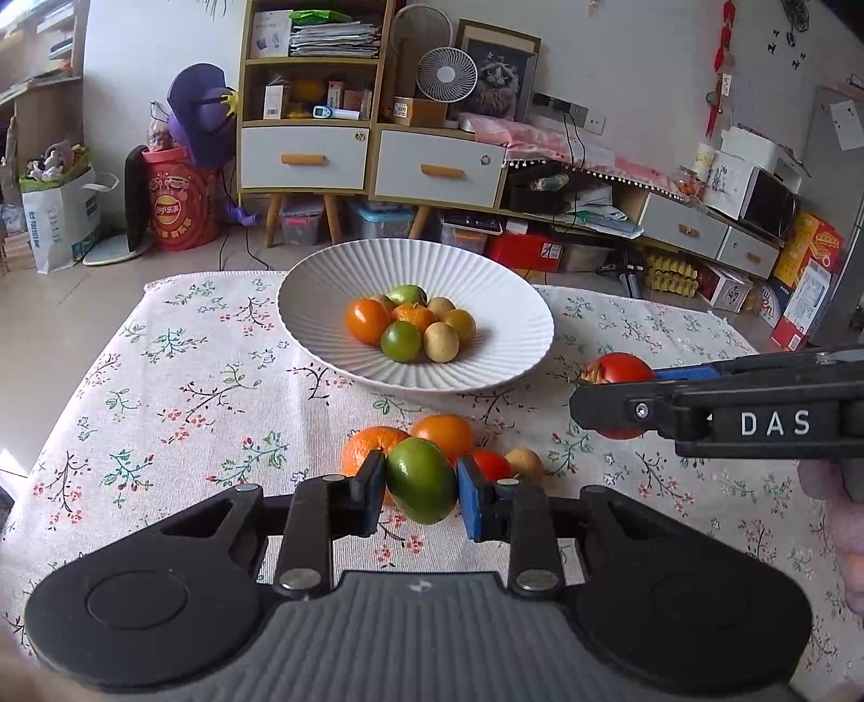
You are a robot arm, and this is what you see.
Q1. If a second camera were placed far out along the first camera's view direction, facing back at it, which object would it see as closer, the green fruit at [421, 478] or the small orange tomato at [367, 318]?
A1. the small orange tomato

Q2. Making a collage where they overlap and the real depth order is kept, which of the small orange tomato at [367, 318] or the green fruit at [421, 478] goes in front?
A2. the green fruit

